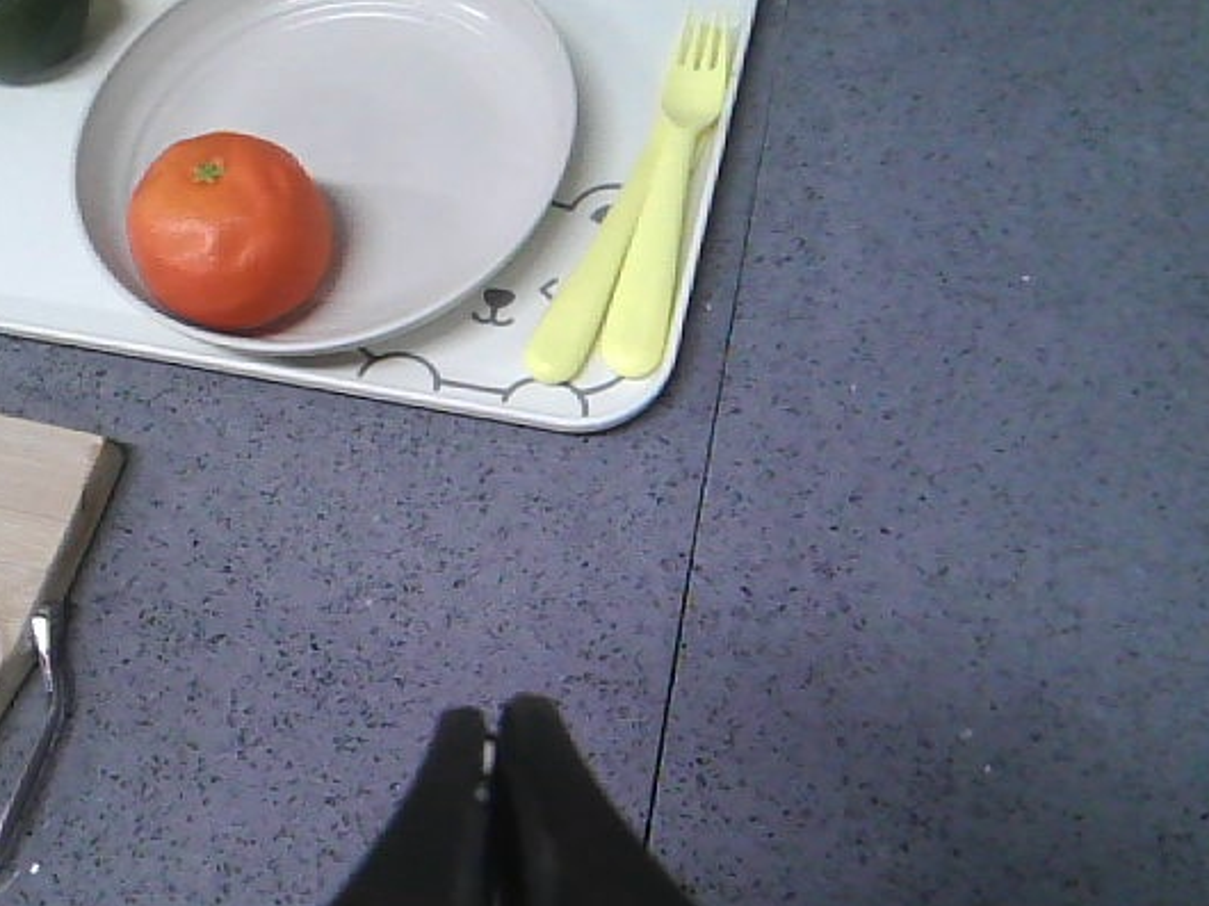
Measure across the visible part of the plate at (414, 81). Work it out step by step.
True size: about 19.3 cm
Edges: (76, 158), (566, 158)
Size in pixels = 566 - 76 = 490 px
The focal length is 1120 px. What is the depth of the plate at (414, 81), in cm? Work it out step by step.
Distance = focal length * true size / size in pixels = 1120 * 19.3 / 490 = 44.1 cm
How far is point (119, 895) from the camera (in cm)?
35.4
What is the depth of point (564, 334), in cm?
40.8
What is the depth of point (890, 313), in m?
0.407
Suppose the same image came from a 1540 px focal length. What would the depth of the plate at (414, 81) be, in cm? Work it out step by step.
Distance = focal length * true size / size in pixels = 1540 * 19.3 / 490 = 60.7 cm
